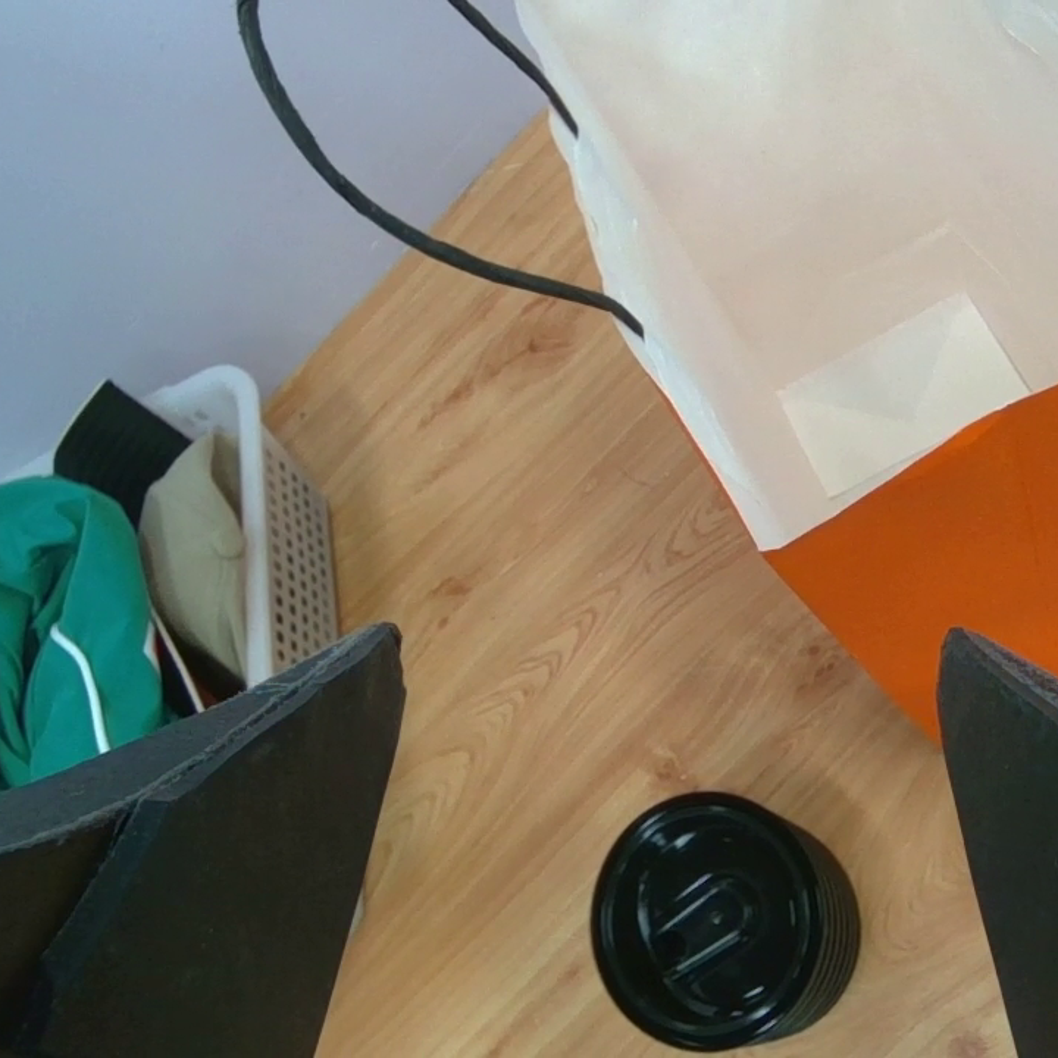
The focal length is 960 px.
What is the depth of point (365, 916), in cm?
50.9
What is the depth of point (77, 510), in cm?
43.6
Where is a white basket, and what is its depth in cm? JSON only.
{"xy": [212, 401], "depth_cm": 55.2}
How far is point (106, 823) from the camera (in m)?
0.07
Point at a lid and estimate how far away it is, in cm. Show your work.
Position in the image: (709, 938)
Endpoints: (592, 921), (816, 921)
Apparent span = 816 - 592 = 224 px
Actual span ≈ 8.4 cm
Depth = focal length * actual span / apparent span = 960 * 8.4 / 224 = 36.0 cm
